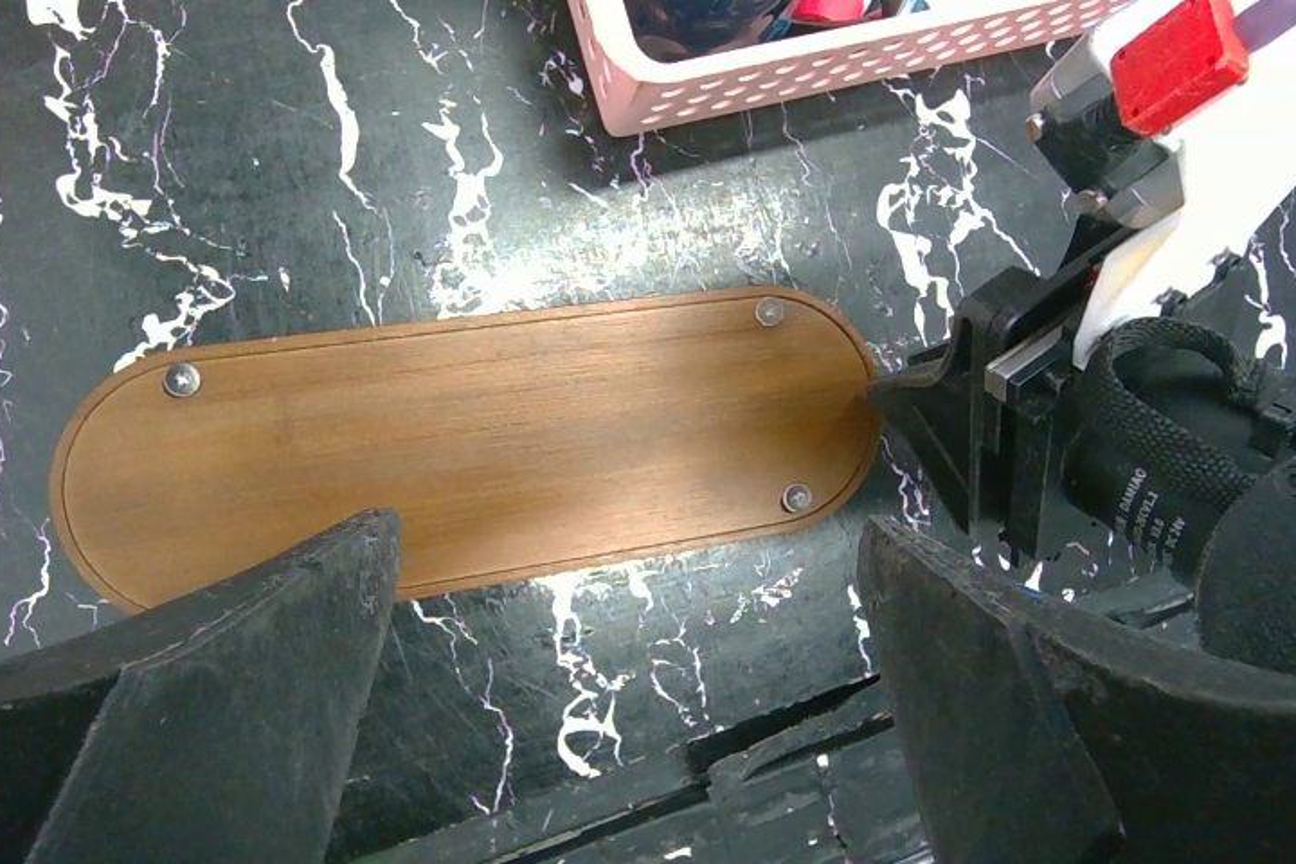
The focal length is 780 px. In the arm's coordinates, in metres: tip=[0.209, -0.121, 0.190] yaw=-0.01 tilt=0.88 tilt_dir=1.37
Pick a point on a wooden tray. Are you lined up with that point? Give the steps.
Wooden tray: pixel (580, 436)
Where the gripper would land if it went straight down: (544, 479)
Error right in the picture ~ 0.014 m
Error up in the picture ~ 0.016 m
Picture right, in the arm's axes = (cos(yaw), sin(yaw)) = (cos(-0.01), sin(-0.01)) = (1.000, -0.010)
Picture up, in the arm's axes = (-sin(yaw), cos(yaw)) = (0.010, 1.000)
Move = error right * picture right + error up * picture up = 0.014 * (1.000, -0.010) + 0.016 * (0.010, 1.000) = (0.014, 0.016) m
New position = tip + move = (0.209, -0.121) + (0.014, 0.016) = (0.223, -0.105) m
Length of the move = sqrt(0.014**2 + 0.016**2) = 0.021 m
Lined up (within 0.02 m)? 0.021 >= 0.02, so no
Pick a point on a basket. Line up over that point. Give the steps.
Basket: pixel (654, 94)
Where the gripper would land if it went straight down: (544, 479)
Error right in the picture ~ 0.033 m
Error up in the picture ~ 0.131 m
Picture right, in the arm's axes = (cos(yaw), sin(yaw)) = (cos(-0.01), sin(-0.01)) = (1.000, -0.010)
Picture up, in the arm's axes = (-sin(yaw), cos(yaw)) = (0.010, 1.000)
Move = error right * picture right + error up * picture up = 0.033 * (1.000, -0.010) + 0.131 * (0.010, 1.000) = (0.034, 0.131) m
New position = tip + move = (0.209, -0.121) + (0.034, 0.131) = (0.243, 0.010) m
Length of the move = sqrt(0.034**2 + 0.131**2) = 0.135 m
Lined up before moving (within 0.02 m)? 0.135 >= 0.02, so no
